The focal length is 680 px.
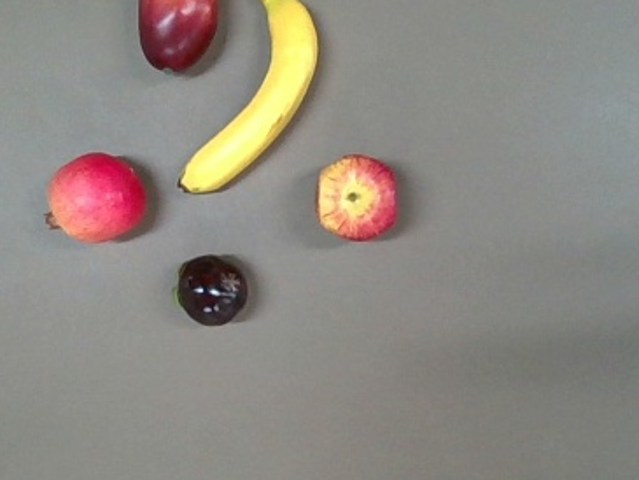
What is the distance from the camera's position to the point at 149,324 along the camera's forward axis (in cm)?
61.7

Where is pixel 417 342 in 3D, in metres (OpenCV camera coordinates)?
(0.086, 0.091, 0.600)

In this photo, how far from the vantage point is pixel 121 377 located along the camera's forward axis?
0.621 metres

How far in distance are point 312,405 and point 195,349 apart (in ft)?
0.390

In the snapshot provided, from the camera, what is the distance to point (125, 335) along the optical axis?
619mm

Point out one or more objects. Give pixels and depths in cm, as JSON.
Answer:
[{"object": "fruits", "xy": [212, 291], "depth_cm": 56.2}, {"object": "apple", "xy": [358, 197], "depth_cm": 53.9}, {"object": "banana", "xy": [259, 102], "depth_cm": 56.7}]

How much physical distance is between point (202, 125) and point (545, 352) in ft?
1.184

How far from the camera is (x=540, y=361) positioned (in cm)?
59.3

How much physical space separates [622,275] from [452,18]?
0.261 meters

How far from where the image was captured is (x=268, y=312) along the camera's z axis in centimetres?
60.8

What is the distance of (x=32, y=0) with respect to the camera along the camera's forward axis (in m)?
0.610

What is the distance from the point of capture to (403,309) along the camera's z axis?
600 mm

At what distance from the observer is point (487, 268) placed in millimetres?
593

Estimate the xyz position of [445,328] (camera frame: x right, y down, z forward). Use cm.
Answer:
(11.0, 7.8, 59.8)

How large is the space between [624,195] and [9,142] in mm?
544
